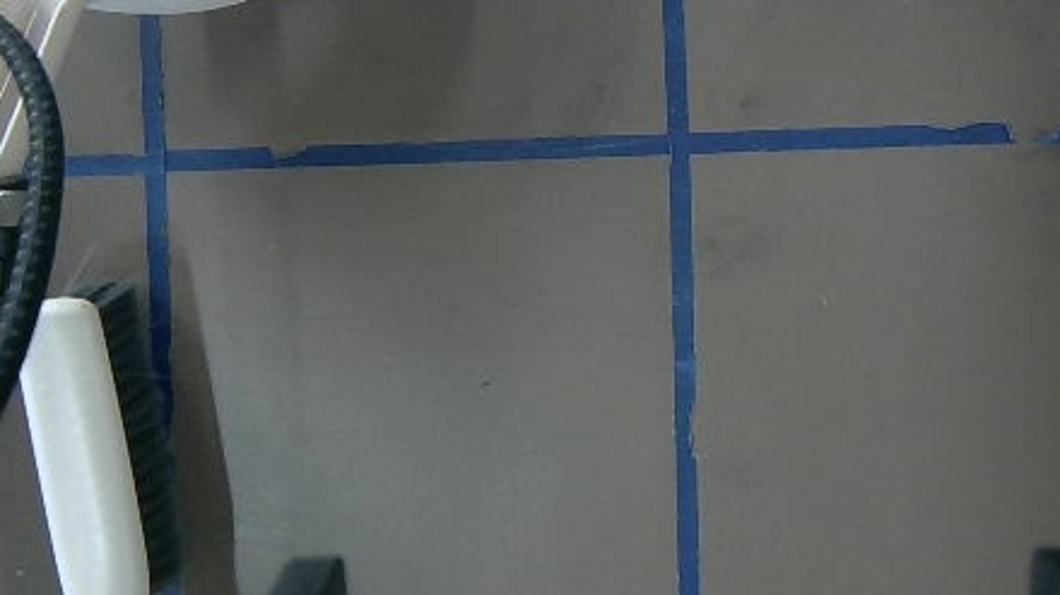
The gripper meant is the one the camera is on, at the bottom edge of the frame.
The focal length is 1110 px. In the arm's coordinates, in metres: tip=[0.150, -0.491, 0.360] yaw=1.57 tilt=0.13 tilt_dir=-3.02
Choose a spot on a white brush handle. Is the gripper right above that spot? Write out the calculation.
White brush handle: at (68, 379)
Spot straight below the gripper: (643, 329)
Gap right in the picture: about -0.243 m
Gap up in the picture: about -0.013 m
Picture right, in the arm's axes = (cos(yaw), sin(yaw)) = (cos(1.57), sin(1.57)) = (0.001, 1.000)
Picture up, in the arm's axes = (-sin(yaw), cos(yaw)) = (-1.000, 0.001)
Move = gap right * picture right + gap up * picture up = -0.243 * (0.001, 1.000) + (-0.013) * (-1.000, 0.001) = (0.013, -0.243) m
New position = tip + move = (0.150, -0.491) + (0.013, -0.243) = (0.163, -0.734) m
Length of the move = sqrt(0.013^2 + (-0.243)^2) = 0.243 m
Lined up (within 0.02 m)? 0.243 >= 0.02, so no
